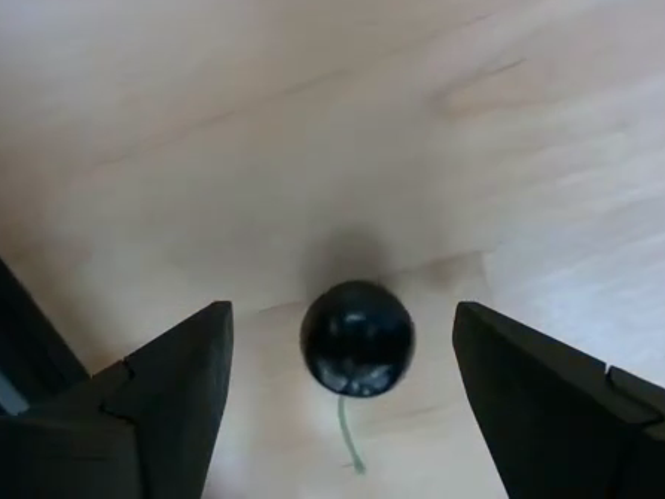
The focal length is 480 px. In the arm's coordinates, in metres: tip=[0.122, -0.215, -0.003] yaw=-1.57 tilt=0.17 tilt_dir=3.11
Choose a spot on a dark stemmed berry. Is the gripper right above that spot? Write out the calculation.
Dark stemmed berry: at (357, 340)
Going straight down, the gripper lands at: (331, 320)
Error right in the picture ≈ 0.005 m
Error up in the picture ≈ -0.003 m
Picture right, in the arm's axes = (cos(yaw), sin(yaw)) = (cos(-1.57), sin(-1.57)) = (0.001, -1.000)
Picture up, in the arm's axes = (-sin(yaw), cos(yaw)) = (1.000, 0.001)
Move = error right × picture right + error up × picture up = 0.005 × (0.001, -1.000) + (-0.003) × (1.000, 0.001) = (-0.003, -0.005) m
Goal = tip + move = (0.122, -0.215) + (-0.003, -0.005) = (0.119, -0.220) m
Distance to move = √((-0.003)² + (-0.005)²) = 0.006 m
Lined up (within 0.02 m)? 0.006 < 0.02, so yes
